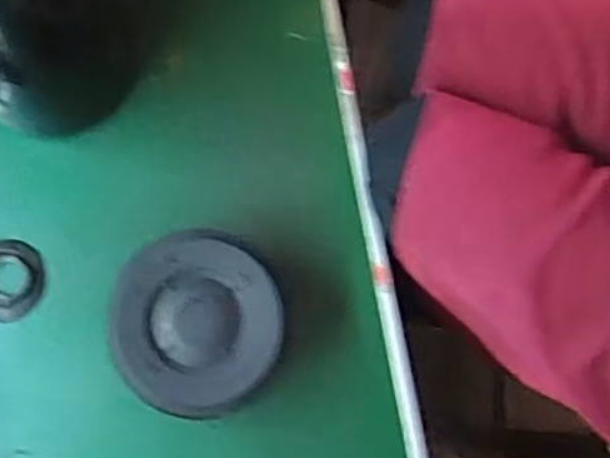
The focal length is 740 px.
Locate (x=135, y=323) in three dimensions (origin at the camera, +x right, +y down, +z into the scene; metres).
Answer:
(-0.117, 0.064, 0.503)

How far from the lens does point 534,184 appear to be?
526 millimetres

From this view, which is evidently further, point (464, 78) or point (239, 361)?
point (464, 78)

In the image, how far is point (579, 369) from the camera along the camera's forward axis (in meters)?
0.554

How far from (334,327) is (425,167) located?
14.8 cm

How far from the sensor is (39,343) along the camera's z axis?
0.553 metres

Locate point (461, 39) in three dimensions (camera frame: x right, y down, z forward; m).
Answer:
(0.116, -0.143, 0.568)

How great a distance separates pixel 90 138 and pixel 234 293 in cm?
17.9

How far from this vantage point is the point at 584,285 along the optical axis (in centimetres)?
53.0

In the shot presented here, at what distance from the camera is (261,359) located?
507mm

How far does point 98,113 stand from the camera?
570mm

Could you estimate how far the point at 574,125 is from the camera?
585 mm

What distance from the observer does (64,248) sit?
566mm

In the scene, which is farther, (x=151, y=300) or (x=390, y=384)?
(x=390, y=384)

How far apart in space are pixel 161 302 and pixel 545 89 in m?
0.323

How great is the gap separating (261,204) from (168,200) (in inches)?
3.01

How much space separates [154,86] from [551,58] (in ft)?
0.997

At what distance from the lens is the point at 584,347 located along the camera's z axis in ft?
1.789

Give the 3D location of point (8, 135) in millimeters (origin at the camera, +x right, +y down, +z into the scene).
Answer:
(-239, -75, 571)

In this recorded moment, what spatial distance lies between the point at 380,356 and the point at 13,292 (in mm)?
286

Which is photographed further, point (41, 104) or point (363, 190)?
point (363, 190)
